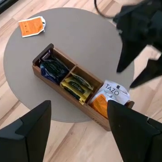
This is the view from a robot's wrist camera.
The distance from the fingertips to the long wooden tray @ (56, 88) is 240 mm.
